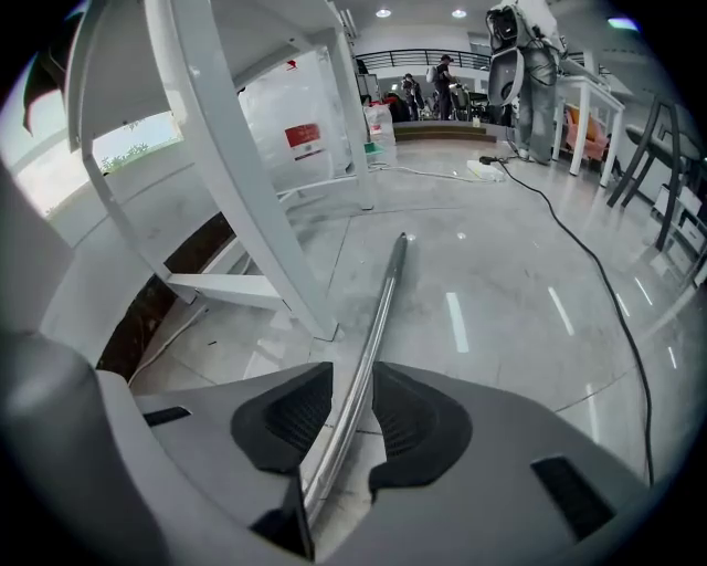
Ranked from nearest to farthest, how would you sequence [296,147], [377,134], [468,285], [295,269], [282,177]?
[295,269] → [468,285] → [296,147] → [282,177] → [377,134]

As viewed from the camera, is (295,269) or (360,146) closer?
(295,269)

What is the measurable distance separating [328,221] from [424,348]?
0.34m

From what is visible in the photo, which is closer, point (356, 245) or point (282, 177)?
point (356, 245)

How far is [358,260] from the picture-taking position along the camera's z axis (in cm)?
26.7

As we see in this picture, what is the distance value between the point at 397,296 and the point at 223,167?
20.3cm

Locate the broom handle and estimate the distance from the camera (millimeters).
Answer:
[384, 297], 194 millimeters

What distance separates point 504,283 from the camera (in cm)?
17.5

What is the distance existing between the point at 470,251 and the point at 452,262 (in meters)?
0.04

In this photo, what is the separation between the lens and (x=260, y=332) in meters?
0.21

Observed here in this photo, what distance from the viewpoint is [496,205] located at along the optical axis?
0.30 meters

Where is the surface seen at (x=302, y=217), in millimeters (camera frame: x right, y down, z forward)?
(-141, -178, 447)

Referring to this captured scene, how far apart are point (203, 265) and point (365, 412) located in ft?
1.85

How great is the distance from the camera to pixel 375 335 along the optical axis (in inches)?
6.56

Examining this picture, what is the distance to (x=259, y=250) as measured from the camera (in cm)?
10.5

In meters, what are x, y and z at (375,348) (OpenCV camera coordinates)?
(0.023, 0.069, 0.159)

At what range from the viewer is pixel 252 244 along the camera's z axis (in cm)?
10.2

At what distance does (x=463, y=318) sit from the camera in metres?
0.16
